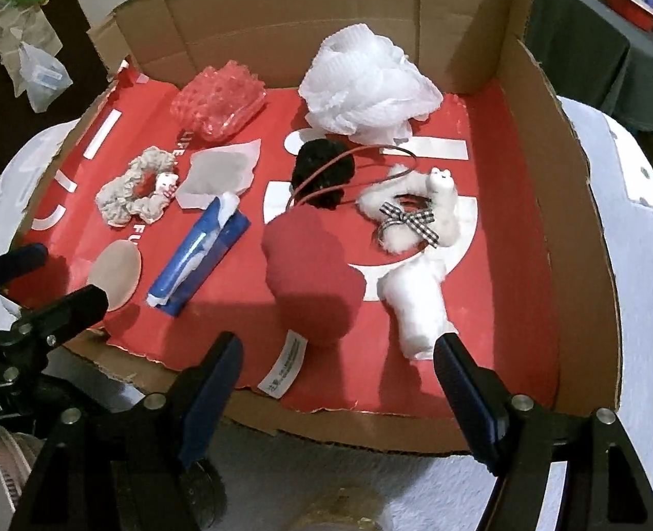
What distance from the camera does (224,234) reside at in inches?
6.96

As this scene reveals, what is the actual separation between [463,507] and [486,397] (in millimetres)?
100

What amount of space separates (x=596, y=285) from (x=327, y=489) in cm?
15.2

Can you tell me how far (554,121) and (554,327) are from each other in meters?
0.10

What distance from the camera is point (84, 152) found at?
0.21m

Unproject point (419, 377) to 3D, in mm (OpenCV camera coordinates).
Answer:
(45, 55, 144)

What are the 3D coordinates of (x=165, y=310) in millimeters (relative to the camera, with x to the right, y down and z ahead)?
(-93, 26, 166)

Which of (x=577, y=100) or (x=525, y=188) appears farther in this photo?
(x=577, y=100)

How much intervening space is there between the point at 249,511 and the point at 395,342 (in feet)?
0.40

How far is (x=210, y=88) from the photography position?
0.660ft

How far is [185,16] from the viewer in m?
0.19

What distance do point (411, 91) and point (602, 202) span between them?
172 millimetres

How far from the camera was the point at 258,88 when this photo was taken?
0.22 metres

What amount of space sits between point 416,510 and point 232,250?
0.18 metres

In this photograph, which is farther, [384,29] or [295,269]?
[384,29]

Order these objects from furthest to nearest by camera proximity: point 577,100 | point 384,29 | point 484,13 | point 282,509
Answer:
point 577,100 > point 384,29 > point 484,13 > point 282,509

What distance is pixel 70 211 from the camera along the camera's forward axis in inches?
7.99

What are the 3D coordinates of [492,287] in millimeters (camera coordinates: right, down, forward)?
(92, 13, 159)

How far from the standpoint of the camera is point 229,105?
0.21m

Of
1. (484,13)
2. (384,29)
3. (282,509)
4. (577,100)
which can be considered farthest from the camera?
(577,100)

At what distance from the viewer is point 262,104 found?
0.24m

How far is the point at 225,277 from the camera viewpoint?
7.22 inches

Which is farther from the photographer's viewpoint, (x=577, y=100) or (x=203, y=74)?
(x=577, y=100)
